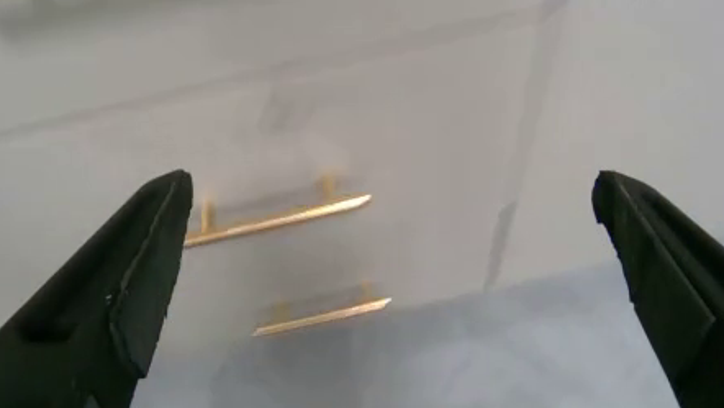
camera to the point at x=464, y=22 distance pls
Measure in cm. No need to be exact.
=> Approximately 33 cm.
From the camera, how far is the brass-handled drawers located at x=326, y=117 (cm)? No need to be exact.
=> 37 cm, roughly.
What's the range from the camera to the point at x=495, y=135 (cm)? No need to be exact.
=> Its depth is about 44 cm.
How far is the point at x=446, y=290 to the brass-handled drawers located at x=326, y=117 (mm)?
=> The distance is about 451 mm.
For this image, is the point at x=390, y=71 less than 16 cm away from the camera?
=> No
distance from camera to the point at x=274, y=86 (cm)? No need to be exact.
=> I'd estimate 33 cm.
